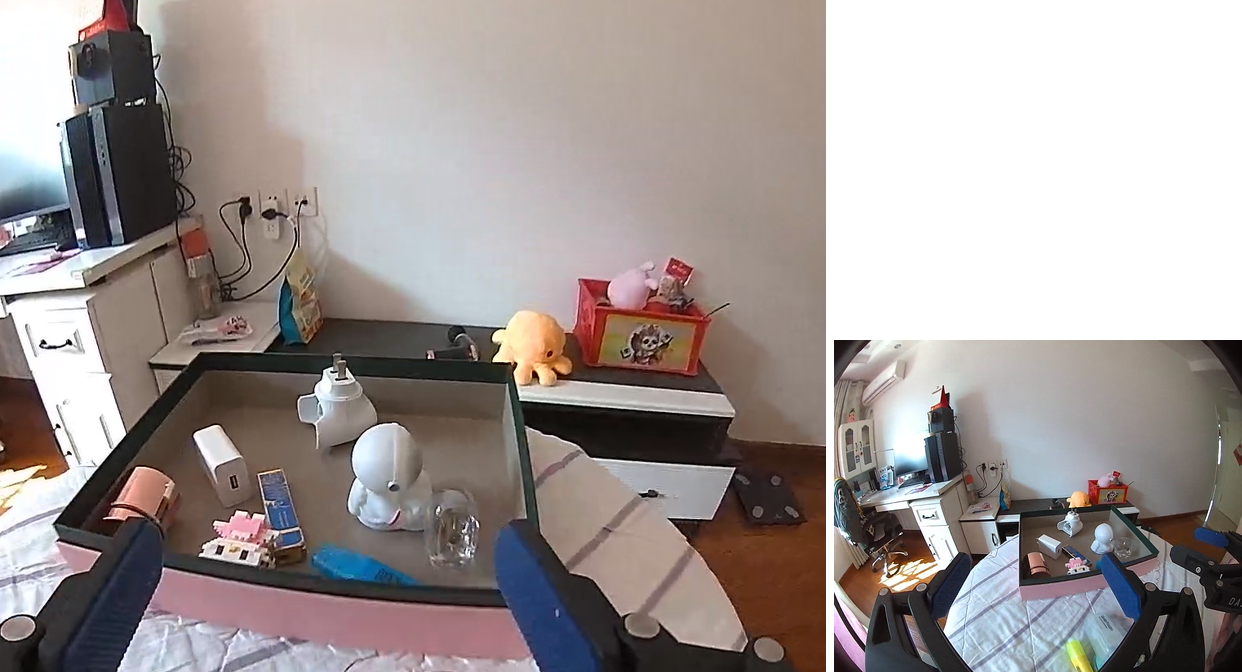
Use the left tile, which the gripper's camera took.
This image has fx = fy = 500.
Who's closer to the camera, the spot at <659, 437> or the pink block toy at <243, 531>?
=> the pink block toy at <243, 531>
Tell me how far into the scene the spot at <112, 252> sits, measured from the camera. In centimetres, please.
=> 104.7 centimetres
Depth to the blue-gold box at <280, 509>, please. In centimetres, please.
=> 30.6 centimetres
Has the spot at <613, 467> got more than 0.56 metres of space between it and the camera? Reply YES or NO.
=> YES
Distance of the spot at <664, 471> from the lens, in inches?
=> 43.1 inches
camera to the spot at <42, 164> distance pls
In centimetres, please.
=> 120.9 centimetres
